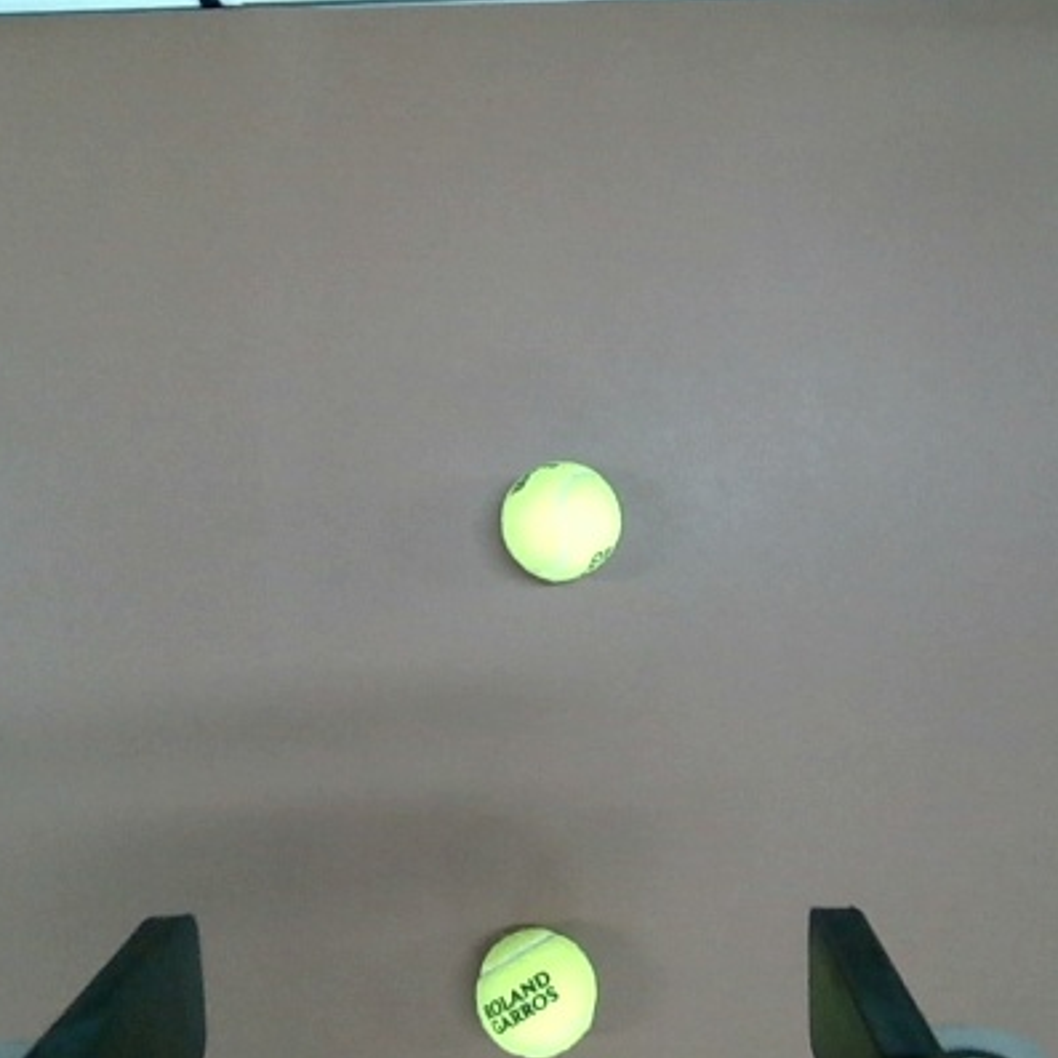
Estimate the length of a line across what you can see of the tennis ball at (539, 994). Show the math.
Actual size ≈ 6.4 cm
Edges: (478, 994), (595, 994)
Size in the image = 595 - 478 = 117 px
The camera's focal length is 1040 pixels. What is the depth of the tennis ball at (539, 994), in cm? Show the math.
Depth = focal length × actual size / size in the image = 1040 × 6.4 / 117 = 56.9 cm
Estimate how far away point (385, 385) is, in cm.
61.4
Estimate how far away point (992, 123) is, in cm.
62.8
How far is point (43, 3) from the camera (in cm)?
61.0
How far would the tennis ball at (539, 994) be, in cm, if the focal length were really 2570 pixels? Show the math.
Depth = focal length × actual size / size in the image = 2570 × 6.4 / 117 = 140.6 cm
